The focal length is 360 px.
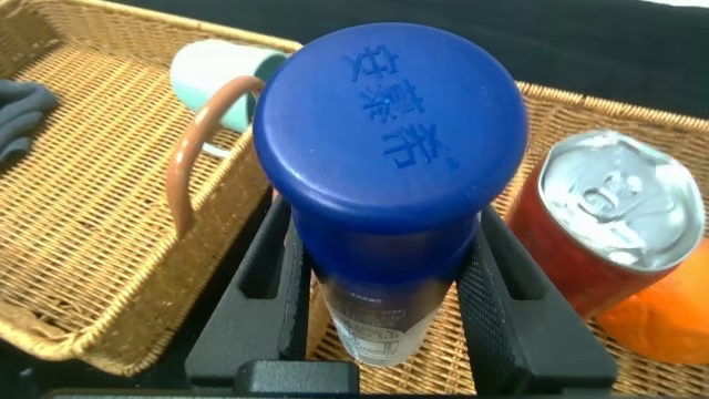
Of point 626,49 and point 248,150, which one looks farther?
point 626,49

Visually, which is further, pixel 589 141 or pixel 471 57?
pixel 589 141

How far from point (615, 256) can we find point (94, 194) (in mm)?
383

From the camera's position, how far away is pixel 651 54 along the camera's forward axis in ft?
1.302

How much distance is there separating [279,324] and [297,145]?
0.035m

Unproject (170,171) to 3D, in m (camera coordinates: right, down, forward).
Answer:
(-0.100, -0.018, 0.197)

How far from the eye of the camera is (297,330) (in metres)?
0.075

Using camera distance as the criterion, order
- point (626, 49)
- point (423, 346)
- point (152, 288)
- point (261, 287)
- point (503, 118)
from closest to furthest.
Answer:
point (503, 118) < point (261, 287) < point (152, 288) < point (423, 346) < point (626, 49)

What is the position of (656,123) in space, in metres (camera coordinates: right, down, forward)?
(0.223, -0.058, 0.260)

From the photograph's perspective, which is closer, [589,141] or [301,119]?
[301,119]

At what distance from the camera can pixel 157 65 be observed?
426 mm

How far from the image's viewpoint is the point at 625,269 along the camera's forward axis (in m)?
0.116

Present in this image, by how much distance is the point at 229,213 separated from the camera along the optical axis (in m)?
0.279

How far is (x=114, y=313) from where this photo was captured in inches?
7.80

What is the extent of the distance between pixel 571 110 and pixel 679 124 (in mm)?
69

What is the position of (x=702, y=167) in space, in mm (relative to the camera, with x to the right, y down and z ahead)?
(265, -27, 269)

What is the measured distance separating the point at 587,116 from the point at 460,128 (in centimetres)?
28.1

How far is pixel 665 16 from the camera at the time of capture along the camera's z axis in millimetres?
429

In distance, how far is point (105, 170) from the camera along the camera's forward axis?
0.342 meters

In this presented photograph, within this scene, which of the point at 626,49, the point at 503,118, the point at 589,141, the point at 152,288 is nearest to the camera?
the point at 503,118

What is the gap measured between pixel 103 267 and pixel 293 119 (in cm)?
29.6

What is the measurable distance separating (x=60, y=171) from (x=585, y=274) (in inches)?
16.85

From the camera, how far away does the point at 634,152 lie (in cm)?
13.3
